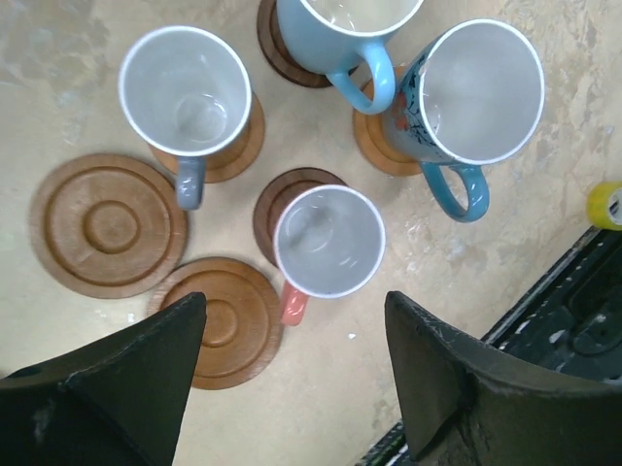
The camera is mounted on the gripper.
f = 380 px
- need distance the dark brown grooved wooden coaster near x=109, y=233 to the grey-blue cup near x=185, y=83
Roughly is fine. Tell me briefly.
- I'd say 13 cm.
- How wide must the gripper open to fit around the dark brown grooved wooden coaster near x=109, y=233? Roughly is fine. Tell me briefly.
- About 11 cm.
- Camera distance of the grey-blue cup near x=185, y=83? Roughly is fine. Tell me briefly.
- 26 cm, roughly.
